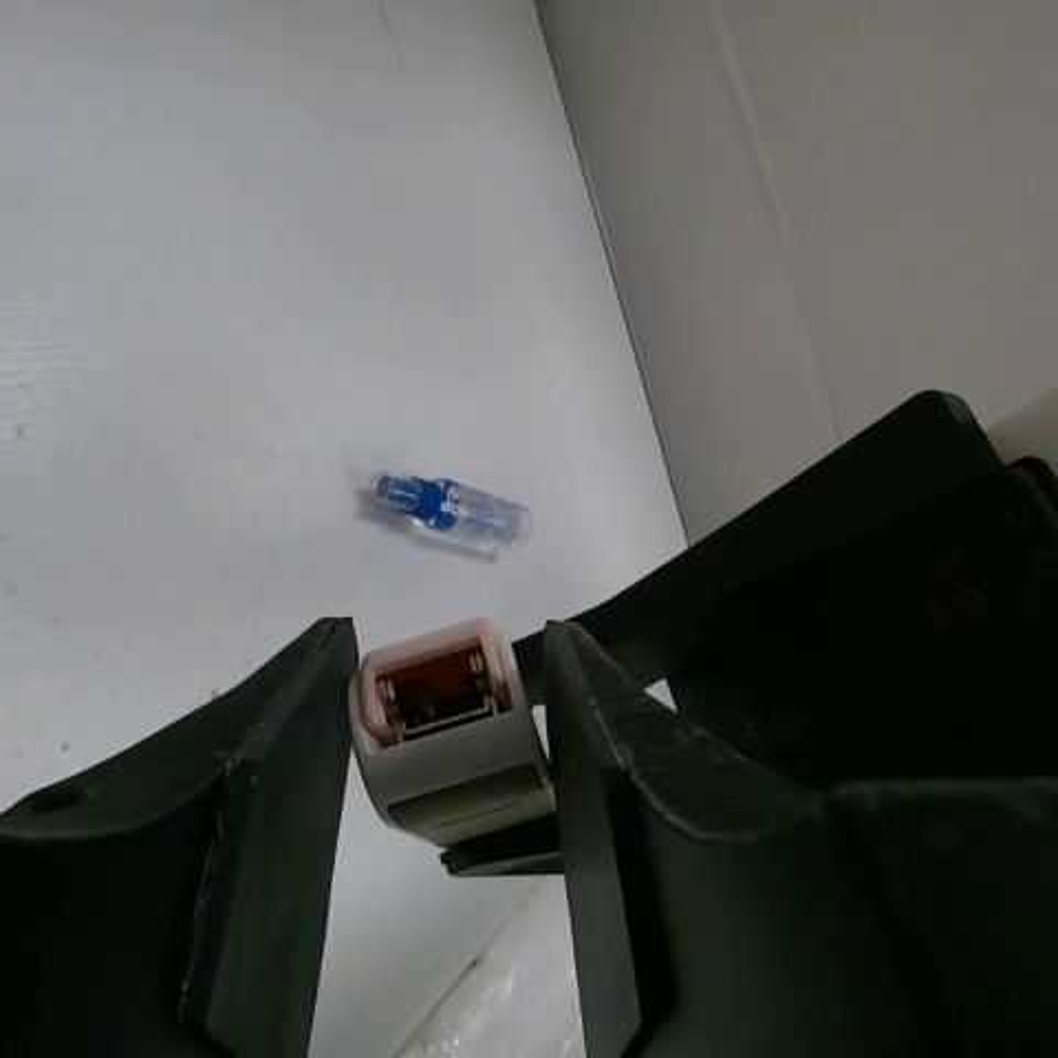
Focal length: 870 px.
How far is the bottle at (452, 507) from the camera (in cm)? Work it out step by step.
Actual size ~ 3.3 cm
Edges: (443, 534), (461, 482)
Size in pixels = sqrt((461 - 443)**2 + (534 - 482)**2) = 55 px
Depth = focal length * actual size / size in pixels = 870 * 3.3 / 55 = 52.2 cm
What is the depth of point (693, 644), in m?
0.191
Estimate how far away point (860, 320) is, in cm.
80.1
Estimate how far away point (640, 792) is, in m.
0.075
